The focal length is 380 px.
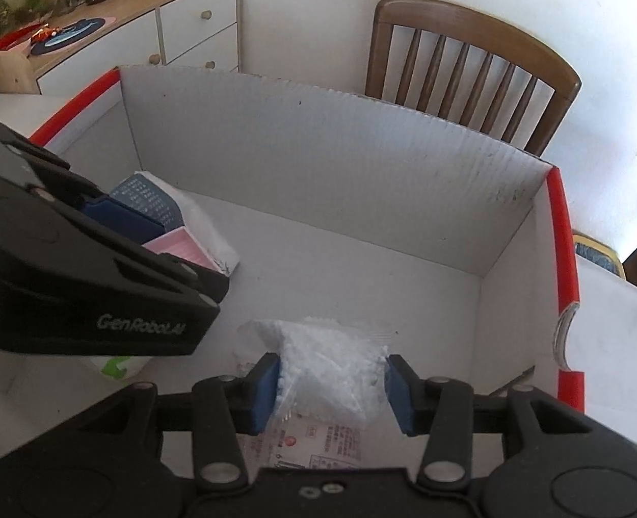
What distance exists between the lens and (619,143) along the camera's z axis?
0.687 metres

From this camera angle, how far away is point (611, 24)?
50.1 cm

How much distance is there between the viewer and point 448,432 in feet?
0.223

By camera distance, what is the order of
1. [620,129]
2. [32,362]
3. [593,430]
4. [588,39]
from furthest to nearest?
[620,129] > [588,39] > [32,362] > [593,430]

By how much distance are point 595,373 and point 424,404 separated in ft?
0.698

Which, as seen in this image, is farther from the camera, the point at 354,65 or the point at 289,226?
the point at 354,65

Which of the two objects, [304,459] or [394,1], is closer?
[304,459]

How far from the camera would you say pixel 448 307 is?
23.5 centimetres

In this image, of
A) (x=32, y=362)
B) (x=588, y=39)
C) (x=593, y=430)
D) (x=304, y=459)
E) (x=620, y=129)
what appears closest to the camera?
(x=593, y=430)

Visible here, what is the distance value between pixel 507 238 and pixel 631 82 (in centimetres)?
78.8

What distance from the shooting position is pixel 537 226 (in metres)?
0.168

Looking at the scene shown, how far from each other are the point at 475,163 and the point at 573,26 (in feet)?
2.407

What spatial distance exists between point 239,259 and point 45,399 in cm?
15.8

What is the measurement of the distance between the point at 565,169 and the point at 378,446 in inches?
37.09

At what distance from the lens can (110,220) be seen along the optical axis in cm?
15.4

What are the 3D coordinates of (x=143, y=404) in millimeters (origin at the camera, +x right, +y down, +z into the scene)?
(-41, 33, 77)

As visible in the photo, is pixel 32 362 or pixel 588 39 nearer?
pixel 32 362

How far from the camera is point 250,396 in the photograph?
0.096m

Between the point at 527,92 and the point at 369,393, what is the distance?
783 mm

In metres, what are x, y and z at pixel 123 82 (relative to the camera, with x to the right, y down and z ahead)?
(-0.130, -0.118, 0.209)

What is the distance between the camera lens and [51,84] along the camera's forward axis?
414 mm

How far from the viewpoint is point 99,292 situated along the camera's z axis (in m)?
0.064

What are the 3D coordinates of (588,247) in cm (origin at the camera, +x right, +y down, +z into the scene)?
(78.7, -4.3, 91.0)
